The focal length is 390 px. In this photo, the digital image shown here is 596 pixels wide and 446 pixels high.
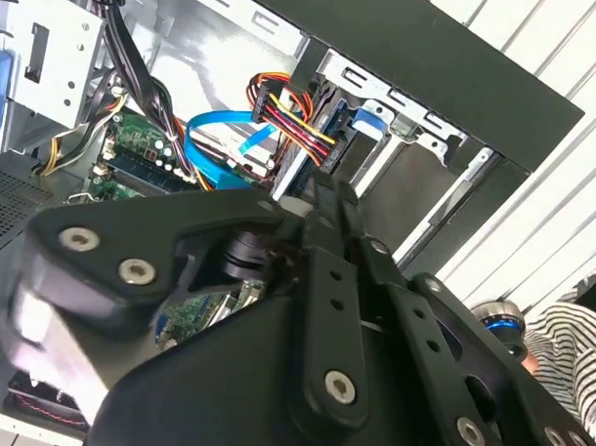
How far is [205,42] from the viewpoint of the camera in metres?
0.329

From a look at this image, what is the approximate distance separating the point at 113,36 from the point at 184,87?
0.462 ft

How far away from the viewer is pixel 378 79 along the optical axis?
0.587 ft

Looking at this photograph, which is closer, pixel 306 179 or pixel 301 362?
pixel 301 362

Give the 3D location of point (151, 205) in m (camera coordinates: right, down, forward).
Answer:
(-0.033, -0.004, 0.087)

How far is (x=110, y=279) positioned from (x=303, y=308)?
0.118 feet

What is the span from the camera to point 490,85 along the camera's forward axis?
0.174 metres

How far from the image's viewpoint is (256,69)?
13.37 inches

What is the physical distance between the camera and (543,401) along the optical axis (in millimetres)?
86

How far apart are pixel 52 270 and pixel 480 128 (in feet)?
0.602

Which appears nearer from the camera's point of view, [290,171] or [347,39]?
[347,39]

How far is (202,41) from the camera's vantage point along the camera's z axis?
1.079 ft

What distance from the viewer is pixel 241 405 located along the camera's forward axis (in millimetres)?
61

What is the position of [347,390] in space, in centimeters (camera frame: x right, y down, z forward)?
(0.8, 2.8, 6.4)

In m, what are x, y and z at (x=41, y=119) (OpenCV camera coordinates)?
(-0.159, -0.064, 0.239)

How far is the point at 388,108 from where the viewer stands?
0.644 feet

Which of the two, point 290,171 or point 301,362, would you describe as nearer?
point 301,362

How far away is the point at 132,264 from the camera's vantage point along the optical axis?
0.071 m

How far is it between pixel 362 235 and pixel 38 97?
18.1 cm

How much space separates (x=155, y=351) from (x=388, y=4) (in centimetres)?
15.8

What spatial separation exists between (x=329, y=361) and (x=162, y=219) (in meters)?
0.047

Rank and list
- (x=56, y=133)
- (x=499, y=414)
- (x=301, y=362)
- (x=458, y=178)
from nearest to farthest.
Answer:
(x=301, y=362)
(x=499, y=414)
(x=458, y=178)
(x=56, y=133)

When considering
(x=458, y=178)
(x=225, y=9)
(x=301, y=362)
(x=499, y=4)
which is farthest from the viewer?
(x=499, y=4)
